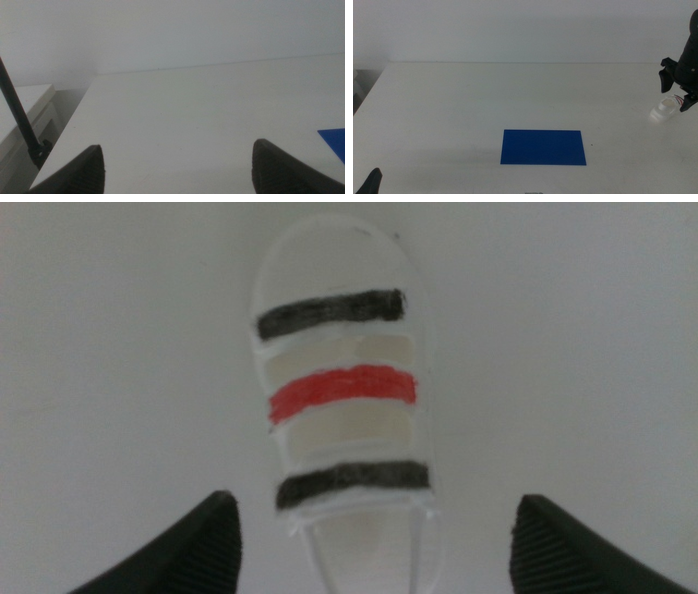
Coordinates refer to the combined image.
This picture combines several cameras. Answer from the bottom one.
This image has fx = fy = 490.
Depth estimate for the shoe at (343,409), please. No need to be exact.
Answer:
approximately 6 inches
How do the point at (574,533) and the point at (614,381) compare, which is closer to the camera?
Answer:
the point at (574,533)
Guess how far the point at (272,494) is from the lens. No need to be exact.
Answer:
approximately 7 inches
From the camera, how far is the point at (496,219)? No need to be exact.
Answer:
approximately 6 inches
Roughly how far is the shoe at (343,409) from the point at (614,381) in the actual scene? No need to be exact.
Answer:
approximately 3 inches
How far into the scene is the point at (280,579), counting from the camera? No need to be exact.
Answer:
approximately 7 inches
